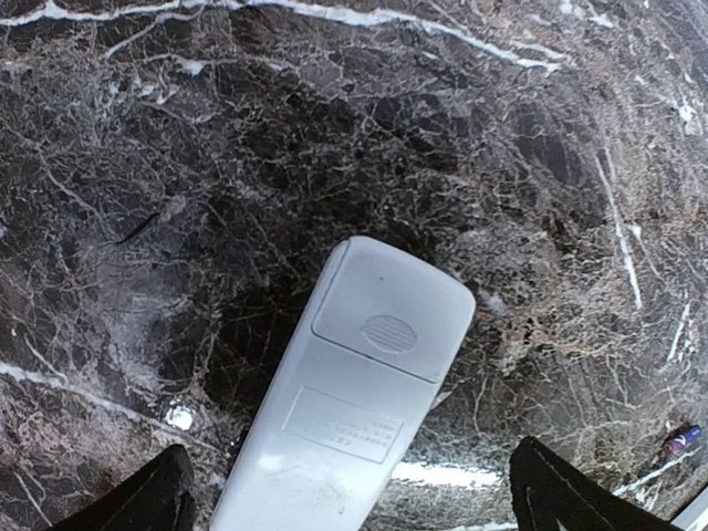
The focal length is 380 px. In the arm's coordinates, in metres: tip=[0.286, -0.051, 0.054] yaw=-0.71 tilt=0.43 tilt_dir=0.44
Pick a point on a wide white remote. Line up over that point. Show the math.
Wide white remote: pixel (384, 323)
Going straight down, the gripper lands at: (338, 427)
Gap right in the image ≈ 0.015 m
Gap up in the image ≈ 0.034 m
Image right, in the arm's axes = (cos(yaw), sin(yaw)) = (cos(-0.71), sin(-0.71)) = (0.758, -0.652)
Image up, in the arm's axes = (-sin(yaw), cos(yaw)) = (0.652, 0.758)
Move = gap right * image right + gap up * image up = 0.015 * (0.758, -0.652) + 0.034 * (0.652, 0.758) = (0.034, 0.016) m
New position = tip + move = (0.286, -0.051) + (0.034, 0.016) = (0.320, -0.035) m
Length of the move = sqrt(0.034^2 + 0.016^2) = 0.038 m
Lined up before the move (within 0.02 m)? 0.038 >= 0.02, so no
